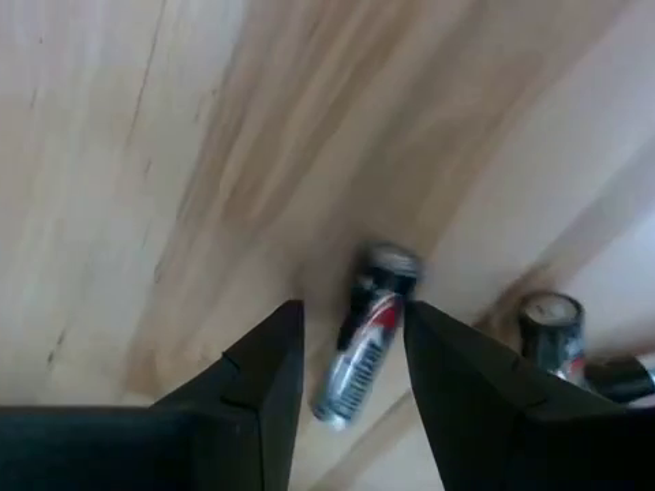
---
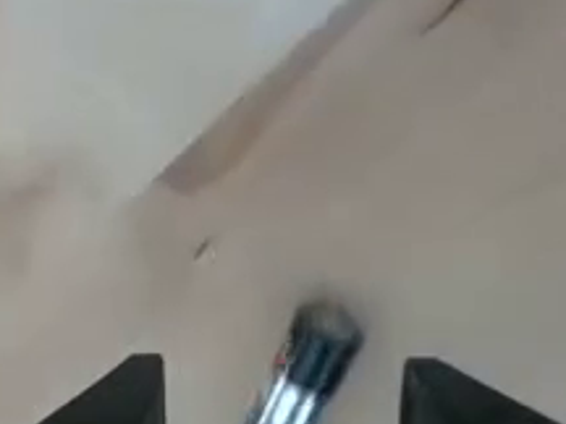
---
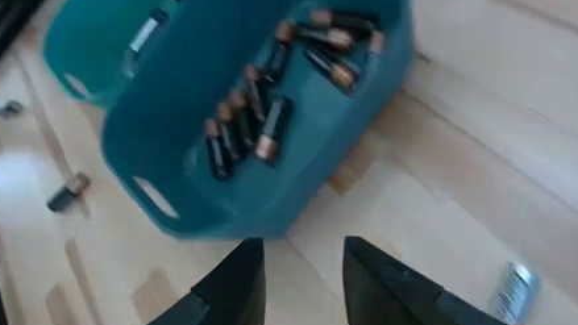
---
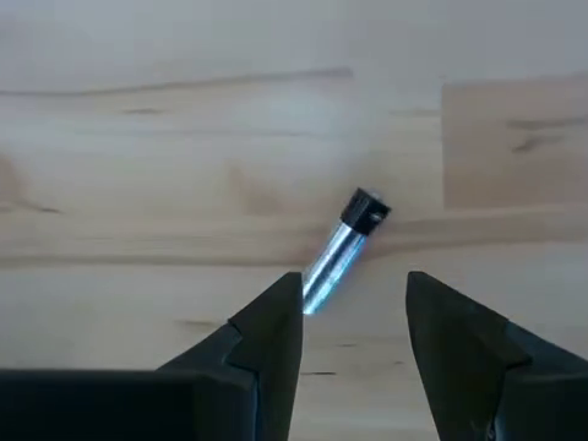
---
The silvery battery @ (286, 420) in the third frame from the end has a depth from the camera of 17 centimeters.
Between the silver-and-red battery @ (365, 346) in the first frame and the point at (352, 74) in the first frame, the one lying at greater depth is the silver-and-red battery @ (365, 346) in the first frame.
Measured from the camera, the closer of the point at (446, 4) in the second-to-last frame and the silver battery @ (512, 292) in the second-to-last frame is the silver battery @ (512, 292) in the second-to-last frame.
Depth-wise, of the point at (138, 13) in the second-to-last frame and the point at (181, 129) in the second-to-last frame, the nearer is the point at (181, 129) in the second-to-last frame.
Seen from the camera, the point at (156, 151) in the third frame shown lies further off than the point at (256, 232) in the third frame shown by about 7 centimeters.
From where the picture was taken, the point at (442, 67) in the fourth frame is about 13 centimeters away.
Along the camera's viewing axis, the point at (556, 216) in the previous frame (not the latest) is 22 centimeters out.
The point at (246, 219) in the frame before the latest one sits 23 centimeters from the camera.
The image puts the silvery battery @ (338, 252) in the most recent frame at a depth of 15 centimeters.
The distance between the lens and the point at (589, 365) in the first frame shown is 11 centimeters.
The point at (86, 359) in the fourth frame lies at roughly 19 centimeters from the camera.
